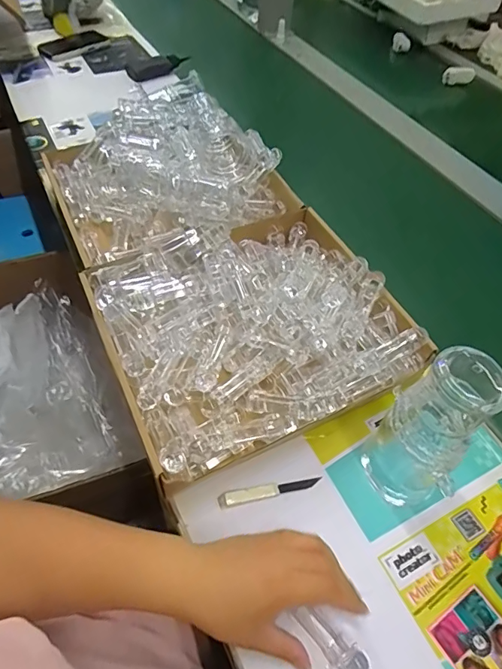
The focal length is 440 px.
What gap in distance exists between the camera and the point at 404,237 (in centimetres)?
122.7

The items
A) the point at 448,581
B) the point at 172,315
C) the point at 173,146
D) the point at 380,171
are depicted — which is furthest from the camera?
the point at 380,171

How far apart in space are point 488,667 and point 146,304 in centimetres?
44.9

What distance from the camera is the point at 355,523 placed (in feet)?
1.367

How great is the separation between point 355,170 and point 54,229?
2.515 ft

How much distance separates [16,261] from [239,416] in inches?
20.25

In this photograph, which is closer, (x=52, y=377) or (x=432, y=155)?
(x=52, y=377)

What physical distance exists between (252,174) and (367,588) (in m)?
0.528

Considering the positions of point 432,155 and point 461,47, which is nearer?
point 432,155

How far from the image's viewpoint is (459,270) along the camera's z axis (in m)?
1.101

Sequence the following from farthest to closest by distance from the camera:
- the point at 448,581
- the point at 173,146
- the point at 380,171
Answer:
1. the point at 380,171
2. the point at 173,146
3. the point at 448,581

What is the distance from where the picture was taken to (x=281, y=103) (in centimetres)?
108.5

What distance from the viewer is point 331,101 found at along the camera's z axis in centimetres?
105.9

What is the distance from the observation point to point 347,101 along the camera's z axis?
3.454 feet

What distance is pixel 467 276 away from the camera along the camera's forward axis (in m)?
1.092

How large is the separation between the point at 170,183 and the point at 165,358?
24.7 cm

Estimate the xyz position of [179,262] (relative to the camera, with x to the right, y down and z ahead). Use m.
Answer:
(-0.087, -0.087, 0.535)

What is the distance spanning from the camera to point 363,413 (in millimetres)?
485

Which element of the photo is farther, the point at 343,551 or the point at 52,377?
the point at 52,377

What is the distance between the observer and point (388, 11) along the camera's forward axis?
120.7 cm

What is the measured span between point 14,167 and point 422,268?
42.40 inches

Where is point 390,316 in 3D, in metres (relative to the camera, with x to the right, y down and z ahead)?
(0.157, -0.020, 0.501)

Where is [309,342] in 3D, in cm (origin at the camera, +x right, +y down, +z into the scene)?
(6.5, 0.9, 49.6)
